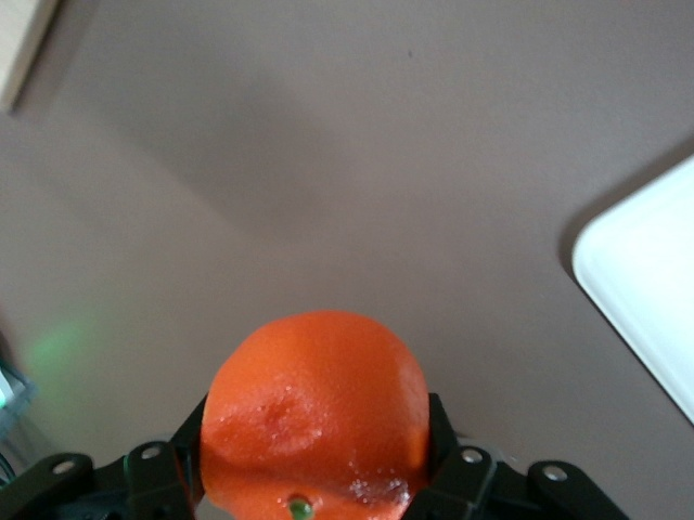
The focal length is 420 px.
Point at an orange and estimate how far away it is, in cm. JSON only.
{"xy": [315, 432], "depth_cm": 11.3}
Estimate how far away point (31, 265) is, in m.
0.387
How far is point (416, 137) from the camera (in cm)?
27.8
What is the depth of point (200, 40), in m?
0.279
